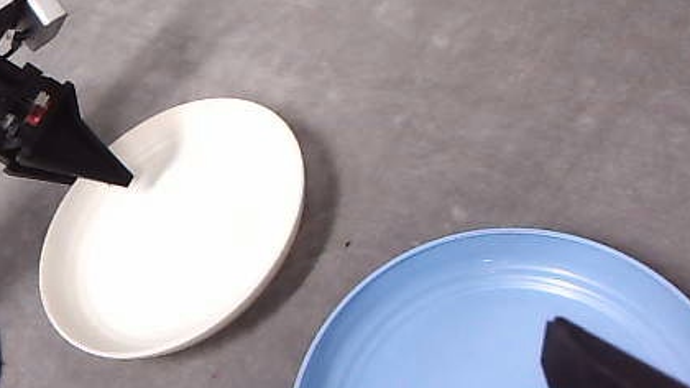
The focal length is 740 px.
> How far does the hand have to reach forward to get level with the white plate at (153, 262), in cm? Format: JSON
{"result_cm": 33.0}
> Which way must you shift to be aligned with the white plate at (153, 262): left or right? Format: JSON
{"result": "left"}
